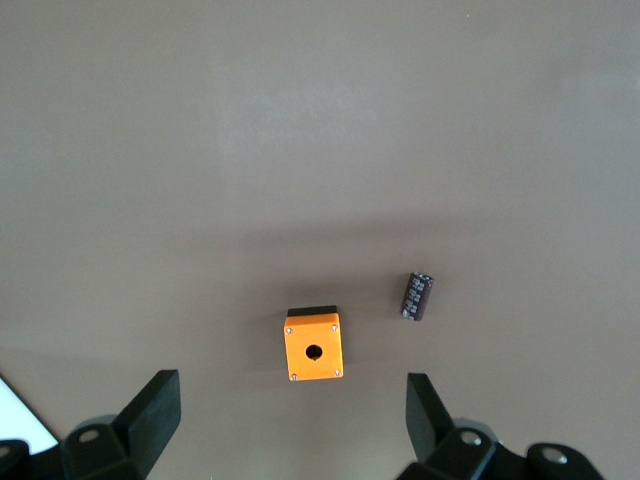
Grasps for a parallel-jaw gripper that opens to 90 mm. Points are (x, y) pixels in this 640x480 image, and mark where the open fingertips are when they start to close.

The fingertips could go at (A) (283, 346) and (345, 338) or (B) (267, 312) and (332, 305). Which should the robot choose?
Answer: A

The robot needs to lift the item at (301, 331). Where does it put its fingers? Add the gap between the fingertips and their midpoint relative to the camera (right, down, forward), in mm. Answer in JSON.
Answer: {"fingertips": [[282, 343], [346, 338]], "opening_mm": 90, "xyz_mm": [-11, 140, 541]}

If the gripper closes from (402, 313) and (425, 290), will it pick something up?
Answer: No

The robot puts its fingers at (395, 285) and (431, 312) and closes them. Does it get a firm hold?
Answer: Yes

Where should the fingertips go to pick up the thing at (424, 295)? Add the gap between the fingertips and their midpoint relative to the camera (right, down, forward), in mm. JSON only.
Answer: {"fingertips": [[398, 291], [432, 298]], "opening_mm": 50, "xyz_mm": [133, 76, 551]}

